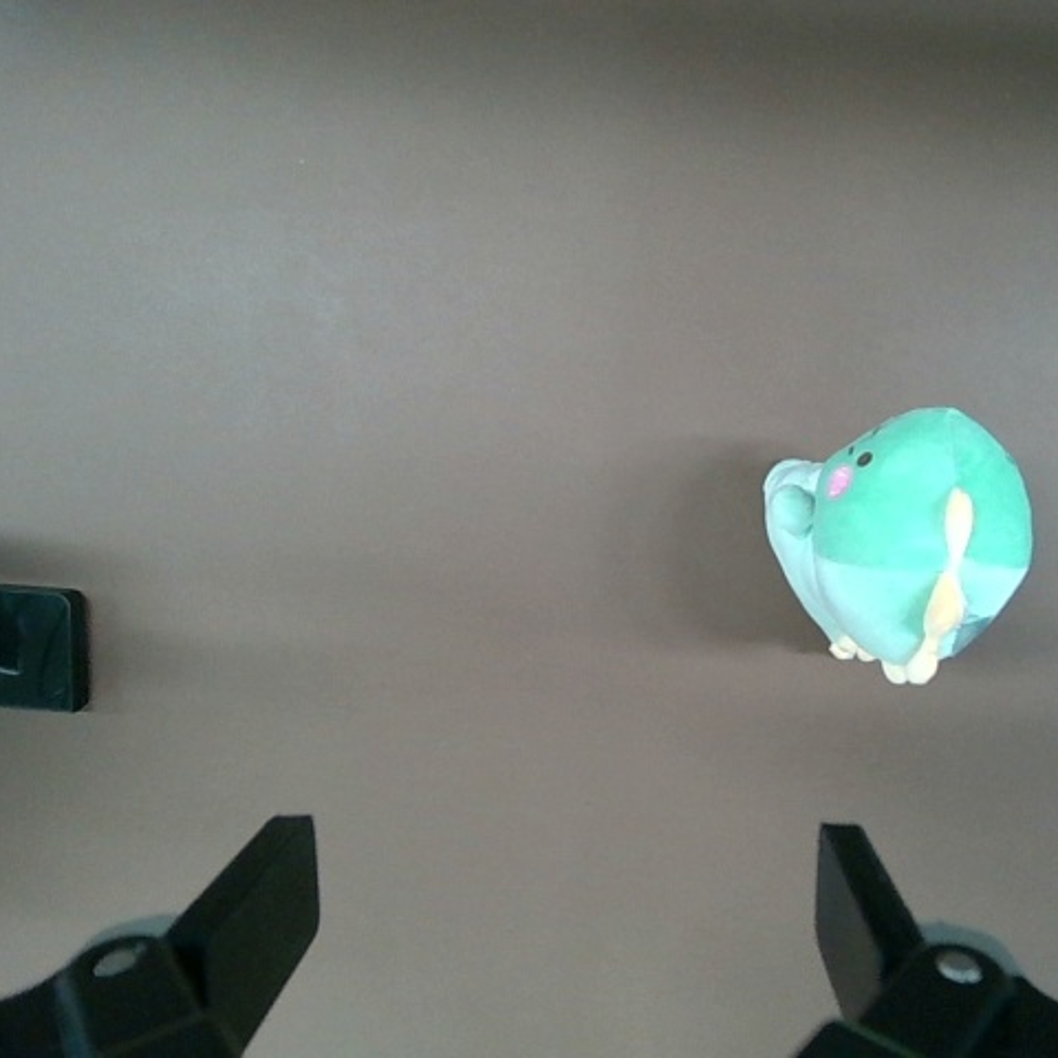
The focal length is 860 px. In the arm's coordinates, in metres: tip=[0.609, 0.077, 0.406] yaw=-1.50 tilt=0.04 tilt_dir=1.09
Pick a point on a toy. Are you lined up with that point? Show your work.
Toy: pixel (902, 538)
Going straight down, the gripper lands at: (631, 564)
Gap right in the picture ≈ 0.129 m
Gap up in the picture ≈ 0.034 m
Picture right, in the arm's axes = (cos(yaw), sin(yaw)) = (cos(-1.50), sin(-1.50)) = (0.071, -0.997)
Picture up, in the arm's axes = (-sin(yaw), cos(yaw)) = (0.997, 0.071)
Move = gap right · picture right + gap up · picture up = 0.129 · (0.071, -0.997) + 0.034 · (0.997, 0.071) = (0.043, -0.126) m
Target = tip + move = (0.609, 0.077) + (0.043, -0.126) = (0.652, -0.049) m
Distance to move = √(0.043² + (-0.126)²) = 0.133 m
Lined up (within 0.02 m)? 0.133 ≥ 0.02, so no
